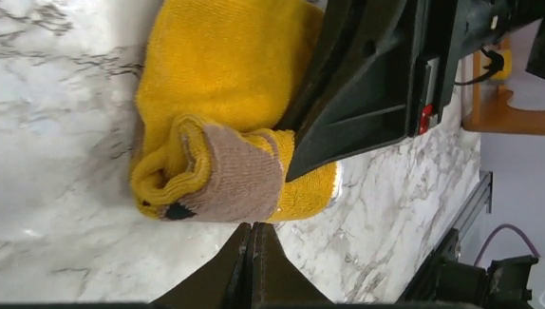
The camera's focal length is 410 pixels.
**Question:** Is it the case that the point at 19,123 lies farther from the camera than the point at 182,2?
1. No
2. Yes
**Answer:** 1. No

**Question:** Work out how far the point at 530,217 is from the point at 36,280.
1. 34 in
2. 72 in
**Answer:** 1. 34 in

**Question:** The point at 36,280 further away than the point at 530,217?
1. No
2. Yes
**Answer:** 1. No

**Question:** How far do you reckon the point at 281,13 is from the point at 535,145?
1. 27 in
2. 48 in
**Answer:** 1. 27 in

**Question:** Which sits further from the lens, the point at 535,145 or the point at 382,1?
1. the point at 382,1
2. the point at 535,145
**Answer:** 2. the point at 535,145

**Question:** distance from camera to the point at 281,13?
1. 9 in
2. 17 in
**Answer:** 1. 9 in

